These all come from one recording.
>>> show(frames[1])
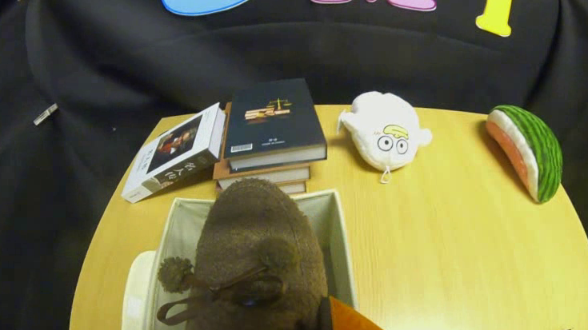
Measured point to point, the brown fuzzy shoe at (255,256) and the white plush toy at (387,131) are 17 inches apart.
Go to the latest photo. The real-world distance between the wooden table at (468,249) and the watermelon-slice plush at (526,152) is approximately 12 inches.
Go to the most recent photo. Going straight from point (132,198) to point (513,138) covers 36 inches.
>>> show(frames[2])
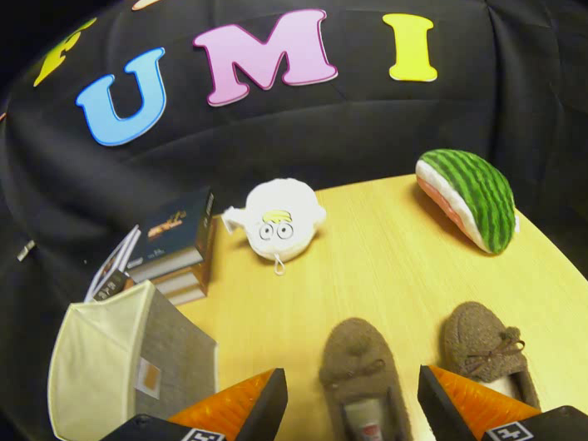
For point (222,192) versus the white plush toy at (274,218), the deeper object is point (222,192).
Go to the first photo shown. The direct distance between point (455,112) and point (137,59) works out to 39 inches.
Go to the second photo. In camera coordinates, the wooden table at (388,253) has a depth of 19 inches.
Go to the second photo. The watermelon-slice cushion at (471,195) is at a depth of 15 inches.
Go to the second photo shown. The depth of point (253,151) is 31 inches.
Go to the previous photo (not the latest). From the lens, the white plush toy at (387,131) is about 19 inches away.
